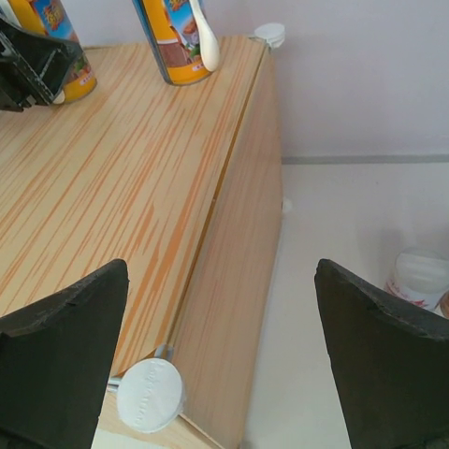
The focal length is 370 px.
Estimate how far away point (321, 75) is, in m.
0.60
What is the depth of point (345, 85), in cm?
61.3
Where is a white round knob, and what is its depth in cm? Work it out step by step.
Pixel: (151, 393)
Edge pixels: (151, 358), (151, 432)
Size in the image = 432 - 358 = 74 px
Physical size ≈ 3.5 cm
Distance = focal length × physical size / size in the image = 370 × 3.5 / 74 = 17.5 cm
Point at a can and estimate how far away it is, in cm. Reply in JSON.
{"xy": [167, 21], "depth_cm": 34.2}
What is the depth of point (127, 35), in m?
0.59
